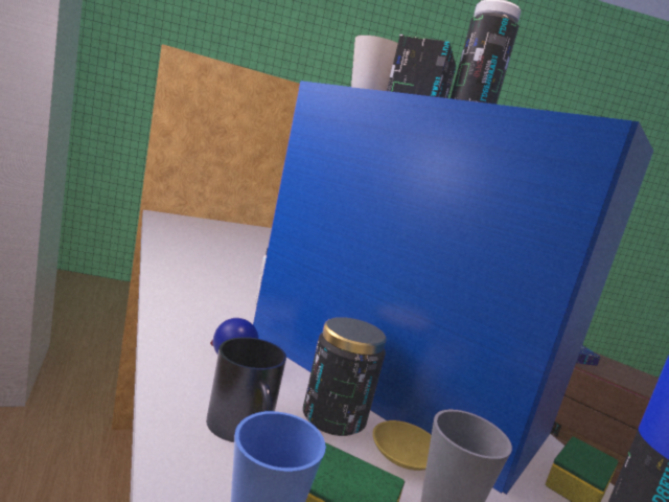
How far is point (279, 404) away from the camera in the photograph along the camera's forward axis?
0.599 meters

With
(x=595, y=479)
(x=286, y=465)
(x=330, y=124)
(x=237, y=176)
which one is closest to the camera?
(x=286, y=465)

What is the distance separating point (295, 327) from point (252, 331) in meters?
0.079

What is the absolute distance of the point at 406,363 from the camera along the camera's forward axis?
59.5 cm

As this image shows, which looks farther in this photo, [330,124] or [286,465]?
[330,124]

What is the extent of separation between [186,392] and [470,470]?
35.1 cm

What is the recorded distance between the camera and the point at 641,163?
53.5 cm

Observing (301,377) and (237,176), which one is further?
(237,176)

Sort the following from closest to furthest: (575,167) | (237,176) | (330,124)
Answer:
(575,167) → (330,124) → (237,176)

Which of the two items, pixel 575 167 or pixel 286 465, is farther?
pixel 575 167

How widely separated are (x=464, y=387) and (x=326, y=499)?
8.71 inches

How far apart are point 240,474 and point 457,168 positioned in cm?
39.7

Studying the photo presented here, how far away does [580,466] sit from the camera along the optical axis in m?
0.543

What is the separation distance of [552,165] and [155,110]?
1.326 metres

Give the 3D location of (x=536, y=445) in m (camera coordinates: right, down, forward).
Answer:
(0.264, 0.253, 0.596)

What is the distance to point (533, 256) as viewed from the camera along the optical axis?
0.493m

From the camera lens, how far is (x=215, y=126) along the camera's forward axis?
154.8 centimetres

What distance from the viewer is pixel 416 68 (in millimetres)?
604

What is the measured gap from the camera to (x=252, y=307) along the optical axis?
0.903 meters

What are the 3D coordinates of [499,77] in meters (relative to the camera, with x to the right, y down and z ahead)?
(0.214, -0.225, 0.593)

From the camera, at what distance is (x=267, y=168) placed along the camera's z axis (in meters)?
1.653

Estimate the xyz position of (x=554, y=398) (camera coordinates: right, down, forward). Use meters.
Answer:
(0.285, 0.191, 0.590)

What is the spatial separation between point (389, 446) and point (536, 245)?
0.966 feet
